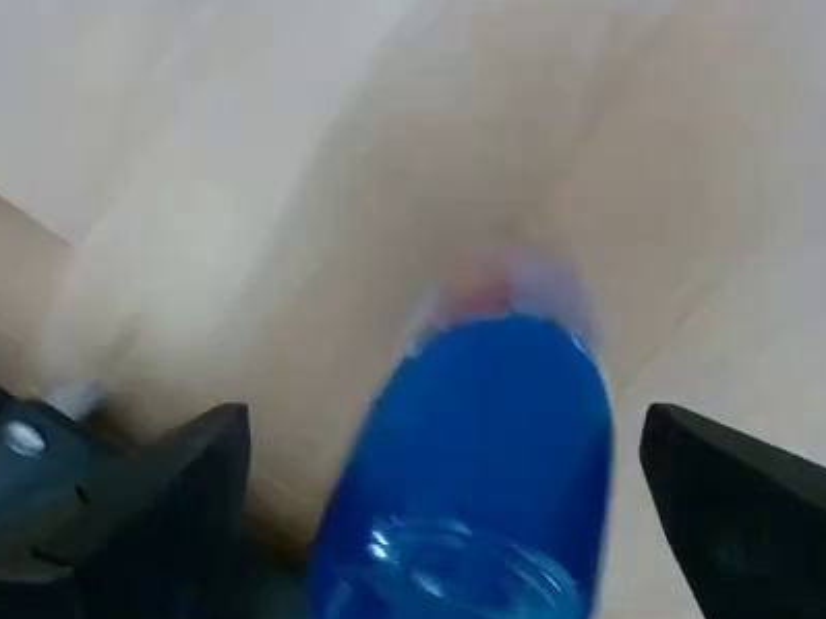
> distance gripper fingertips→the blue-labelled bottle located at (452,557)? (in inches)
0.8 in
